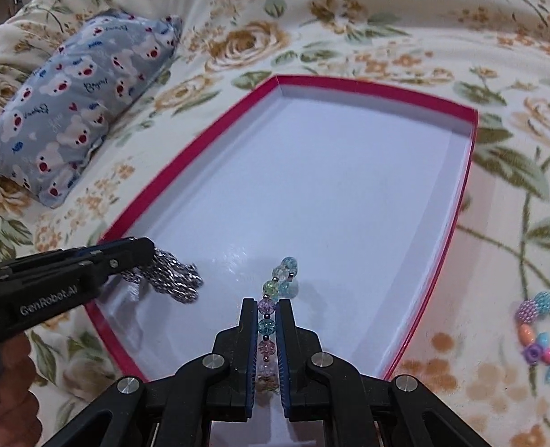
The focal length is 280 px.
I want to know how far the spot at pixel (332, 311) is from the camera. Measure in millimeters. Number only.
142

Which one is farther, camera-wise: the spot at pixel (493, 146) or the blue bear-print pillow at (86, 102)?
blue bear-print pillow at (86, 102)

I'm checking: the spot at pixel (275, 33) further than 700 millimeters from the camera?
No

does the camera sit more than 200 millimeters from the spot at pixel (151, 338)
No

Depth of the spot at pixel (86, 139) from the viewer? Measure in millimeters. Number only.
467

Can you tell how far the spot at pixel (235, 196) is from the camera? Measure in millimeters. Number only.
220

